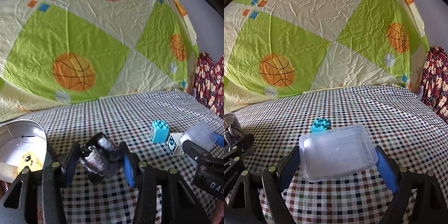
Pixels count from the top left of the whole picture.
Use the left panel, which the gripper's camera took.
Can you measure the spot at (159, 196) to the round metal tin @ (16, 124)? (in mm)
I get 352 millimeters.
The spot at (118, 168) and the round metal tin @ (16, 124): which of them is farther from the lens?
The round metal tin @ (16, 124) is farther.
Which lies at a shorter distance from the camera: the spot at (84, 188) or the spot at (98, 90)?
The spot at (84, 188).
Which one is deeper in the image, the spot at (159, 196) or the spot at (19, 57)?
It's the spot at (19, 57).
Which is at a greater distance from the camera, the spot at (62, 129) or the spot at (86, 192)?
The spot at (62, 129) is further away.
distance the spot at (118, 168) and the spot at (84, 188)
(in mm)
Somewhere around 87 millimeters.
Could you work out the distance between the spot at (86, 192) and the spot at (62, 129)? (in mm)
Somewhere around 197 millimeters.
